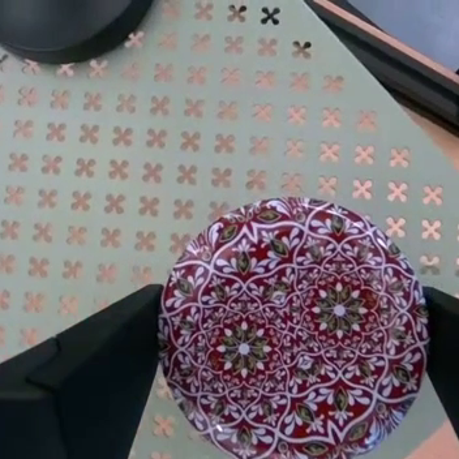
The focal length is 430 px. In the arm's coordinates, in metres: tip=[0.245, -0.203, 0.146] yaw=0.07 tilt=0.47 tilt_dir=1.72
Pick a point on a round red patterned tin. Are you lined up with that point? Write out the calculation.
Round red patterned tin: at (292, 325)
Going straight down, the gripper lands at: (294, 303)
Gap right in the image ≈ -0.001 m
Gap up in the image ≈ -0.004 m
Image right, in the arm's axes = (cos(yaw), sin(yaw)) = (cos(0.07), sin(0.07)) = (0.998, 0.070)
Image up, in the arm's axes = (-sin(yaw), cos(yaw)) = (-0.070, 0.998)
Move = gap right × image right + gap up × image up = -0.001 × (0.998, 0.070) + (-0.004) × (-0.070, 0.998) = (-0.001, -0.004) m
New position = tip + move = (0.245, -0.203) + (-0.001, -0.004) = (0.244, -0.207) m
Length of the move = √((-0.001)² + (-0.004)²) = 0.004 m
Lined up (within 0.02 m)? 0.004 < 0.02, so yes
